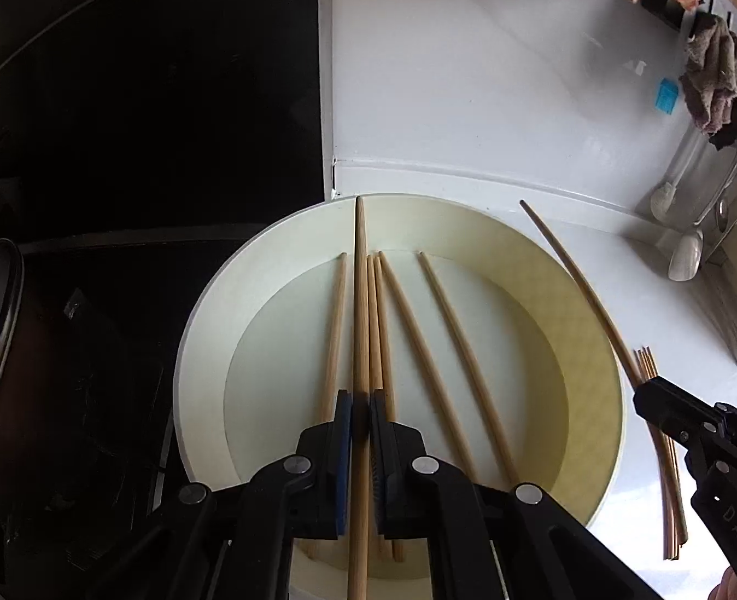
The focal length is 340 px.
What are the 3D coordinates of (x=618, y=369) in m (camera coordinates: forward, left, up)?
(0.176, -0.169, -0.044)

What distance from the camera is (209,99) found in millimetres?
216

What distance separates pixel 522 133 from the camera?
318mm

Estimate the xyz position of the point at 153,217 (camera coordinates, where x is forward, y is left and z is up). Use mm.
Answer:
(314, 241, 97)

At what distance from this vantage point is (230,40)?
17.7 cm

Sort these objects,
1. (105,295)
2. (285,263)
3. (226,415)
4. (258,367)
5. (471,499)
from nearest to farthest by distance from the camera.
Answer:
(471,499), (226,415), (258,367), (285,263), (105,295)

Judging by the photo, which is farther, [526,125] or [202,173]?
[526,125]

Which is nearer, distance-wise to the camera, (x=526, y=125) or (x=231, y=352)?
(x=231, y=352)

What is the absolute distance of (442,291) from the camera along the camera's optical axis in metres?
0.27

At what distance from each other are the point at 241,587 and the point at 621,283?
0.47 meters

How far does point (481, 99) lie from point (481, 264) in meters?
0.18

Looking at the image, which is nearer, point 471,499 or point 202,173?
point 471,499

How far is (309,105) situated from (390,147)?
13.8 cm

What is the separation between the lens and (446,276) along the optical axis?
0.28 metres

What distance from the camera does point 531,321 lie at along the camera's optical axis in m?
0.26

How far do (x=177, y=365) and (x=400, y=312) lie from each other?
0.17 meters

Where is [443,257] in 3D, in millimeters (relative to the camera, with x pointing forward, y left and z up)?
(295, -67, 39)

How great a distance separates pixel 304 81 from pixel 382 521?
0.27 meters

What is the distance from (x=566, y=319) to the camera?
0.23 metres

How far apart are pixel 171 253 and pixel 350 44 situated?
286mm

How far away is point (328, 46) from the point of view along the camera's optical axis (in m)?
0.23

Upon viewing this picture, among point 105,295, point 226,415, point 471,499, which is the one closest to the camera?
point 471,499

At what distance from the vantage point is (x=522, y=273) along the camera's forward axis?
25.9 cm
